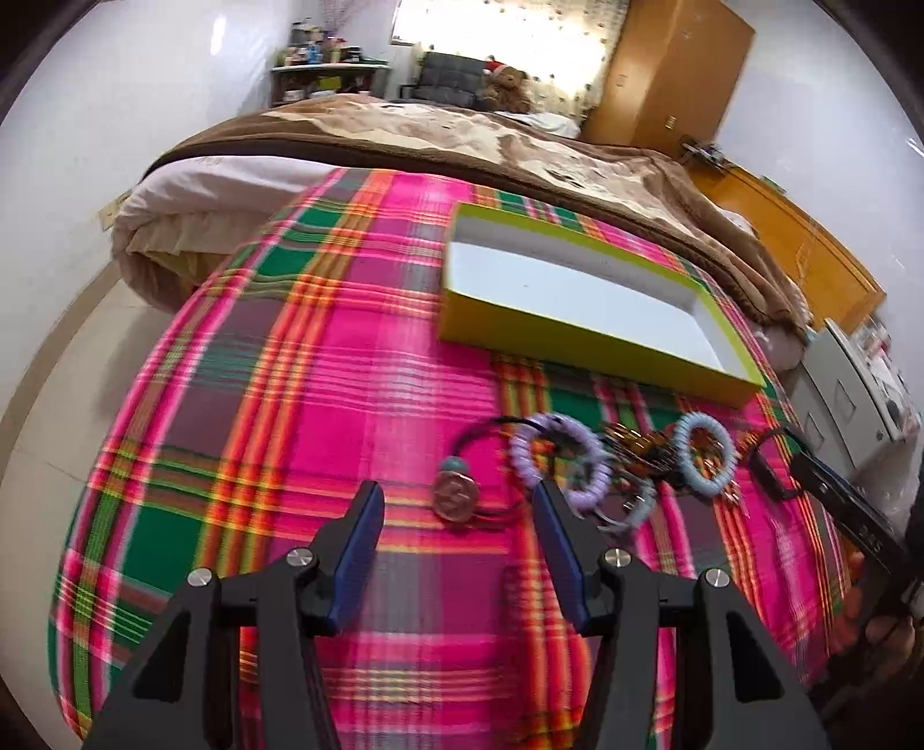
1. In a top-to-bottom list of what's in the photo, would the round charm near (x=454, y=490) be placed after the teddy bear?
yes
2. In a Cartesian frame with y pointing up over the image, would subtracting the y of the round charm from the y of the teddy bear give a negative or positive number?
positive
